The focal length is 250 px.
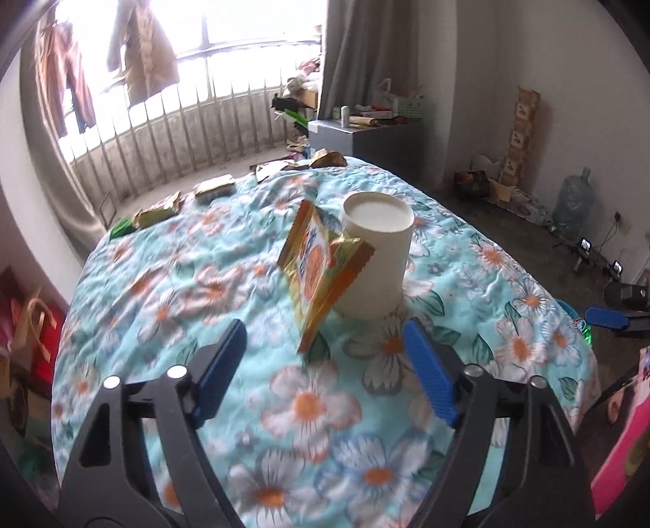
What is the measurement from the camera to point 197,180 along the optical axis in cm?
173.4

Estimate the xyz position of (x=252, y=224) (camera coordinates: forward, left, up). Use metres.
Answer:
(0.312, 0.097, 0.044)

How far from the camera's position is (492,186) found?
1231 millimetres

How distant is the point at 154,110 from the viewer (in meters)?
1.382

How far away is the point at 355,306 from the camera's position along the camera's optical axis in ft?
0.648

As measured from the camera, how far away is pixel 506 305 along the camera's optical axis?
20.0 centimetres

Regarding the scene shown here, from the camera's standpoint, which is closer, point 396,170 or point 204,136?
point 396,170

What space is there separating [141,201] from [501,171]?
8.947 feet

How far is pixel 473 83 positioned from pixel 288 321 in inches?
67.18

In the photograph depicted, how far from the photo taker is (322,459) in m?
0.119

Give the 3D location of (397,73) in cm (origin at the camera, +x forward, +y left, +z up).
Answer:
(120.2, -44.1, 116.0)

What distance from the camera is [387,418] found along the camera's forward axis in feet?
0.448

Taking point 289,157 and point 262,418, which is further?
point 289,157

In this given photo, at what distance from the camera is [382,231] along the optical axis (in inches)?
6.08

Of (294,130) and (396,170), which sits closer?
(396,170)

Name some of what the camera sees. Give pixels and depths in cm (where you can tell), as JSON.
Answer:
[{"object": "floral tablecloth", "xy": [202, 292], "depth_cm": 23.0}, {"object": "grey cabinet", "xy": [366, 139], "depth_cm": 105.1}, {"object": "orange-gold wrapper", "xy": [321, 267], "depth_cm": 16.2}, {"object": "white paper cup", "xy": [376, 259]}]

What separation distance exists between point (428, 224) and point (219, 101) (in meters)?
2.133

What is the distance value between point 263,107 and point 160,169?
3.494 feet
